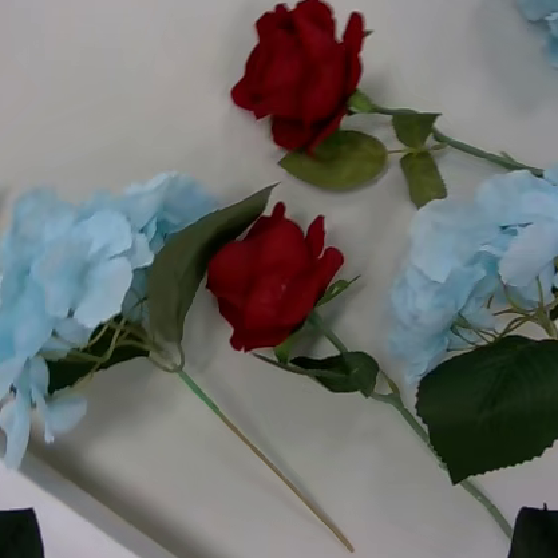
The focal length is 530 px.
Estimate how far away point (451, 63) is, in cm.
39.2
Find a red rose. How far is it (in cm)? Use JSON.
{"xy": [266, 284], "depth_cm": 29.3}
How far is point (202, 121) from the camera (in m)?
0.360
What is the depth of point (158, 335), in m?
0.298
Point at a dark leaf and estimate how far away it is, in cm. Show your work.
Pixel: (509, 400)
Opposite edges: (483, 346), (531, 458)
Size in the image = sqrt((531 - 483)^2 + (458 - 346)^2) = 122 px
True size: about 6.6 cm
Distance from the camera = focal length * true size / size in the image = 530 * 6.6 / 122 = 28.7 cm
